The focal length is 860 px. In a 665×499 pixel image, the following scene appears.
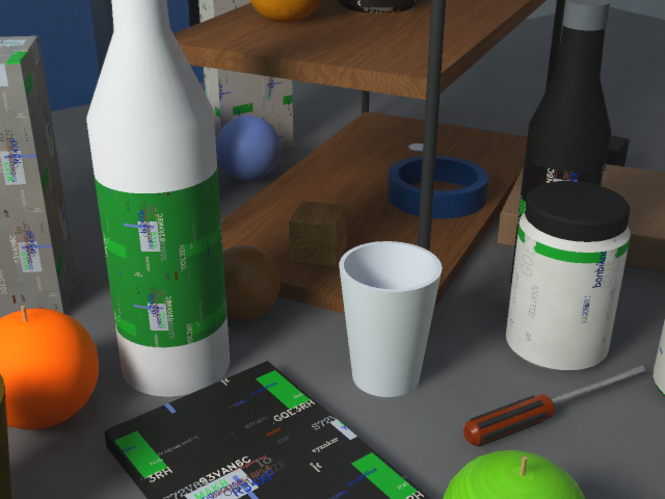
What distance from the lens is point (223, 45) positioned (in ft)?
2.049

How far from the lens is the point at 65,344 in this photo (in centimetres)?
52.3

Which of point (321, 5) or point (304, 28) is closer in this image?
point (304, 28)

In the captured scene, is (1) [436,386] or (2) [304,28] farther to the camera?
(2) [304,28]

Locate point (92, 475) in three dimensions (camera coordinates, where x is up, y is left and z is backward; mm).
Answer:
(-135, 143, -511)

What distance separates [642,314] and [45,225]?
0.458 metres

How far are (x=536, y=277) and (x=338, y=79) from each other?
0.619ft

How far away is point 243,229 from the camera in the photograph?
0.765m

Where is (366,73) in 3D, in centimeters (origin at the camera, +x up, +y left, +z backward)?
(11.7, -2.3, -57.2)

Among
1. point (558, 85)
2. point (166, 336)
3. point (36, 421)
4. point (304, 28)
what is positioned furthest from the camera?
point (304, 28)

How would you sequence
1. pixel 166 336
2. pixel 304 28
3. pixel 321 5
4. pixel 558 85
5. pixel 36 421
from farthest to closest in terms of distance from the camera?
pixel 321 5, pixel 304 28, pixel 558 85, pixel 166 336, pixel 36 421

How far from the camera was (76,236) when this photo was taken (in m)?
0.782

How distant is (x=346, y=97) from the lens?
1.134 meters

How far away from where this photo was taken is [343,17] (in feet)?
2.301

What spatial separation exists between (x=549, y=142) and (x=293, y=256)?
223mm

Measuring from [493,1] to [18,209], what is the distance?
1.428ft

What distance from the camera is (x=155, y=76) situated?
488 mm

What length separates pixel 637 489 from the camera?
50.3 cm

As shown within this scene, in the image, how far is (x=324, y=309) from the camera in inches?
26.56

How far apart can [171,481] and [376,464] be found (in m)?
0.118

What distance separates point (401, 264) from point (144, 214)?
0.178 metres

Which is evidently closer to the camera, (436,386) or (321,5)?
(436,386)

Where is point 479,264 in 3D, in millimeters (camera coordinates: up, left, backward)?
(-13, -127, -738)
